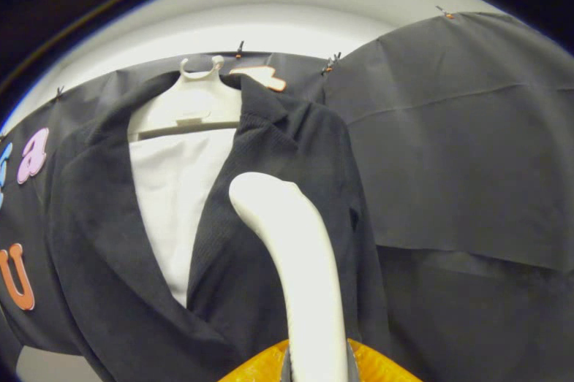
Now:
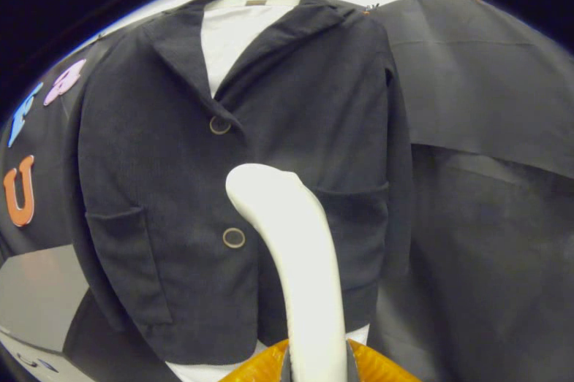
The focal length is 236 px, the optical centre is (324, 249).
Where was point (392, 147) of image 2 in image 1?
[364, 295]
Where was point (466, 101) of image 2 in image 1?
[438, 190]
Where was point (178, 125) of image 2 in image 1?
[167, 335]
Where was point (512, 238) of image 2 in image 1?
[491, 325]
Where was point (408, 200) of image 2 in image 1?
[385, 330]
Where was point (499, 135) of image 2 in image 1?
[474, 228]
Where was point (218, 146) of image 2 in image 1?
[209, 349]
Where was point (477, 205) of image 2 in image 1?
[455, 299]
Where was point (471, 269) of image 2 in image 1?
[457, 352]
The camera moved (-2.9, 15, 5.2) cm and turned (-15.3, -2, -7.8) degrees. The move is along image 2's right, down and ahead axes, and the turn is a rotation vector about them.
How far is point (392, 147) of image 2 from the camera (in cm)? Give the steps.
Same point in image 1: (364, 295)
Lens distortion: too large to triangulate
Depth ≈ 27.9 cm
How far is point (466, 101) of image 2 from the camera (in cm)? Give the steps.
Same point in image 1: (438, 190)
Lens distortion: too large to triangulate
Depth ≈ 33.1 cm
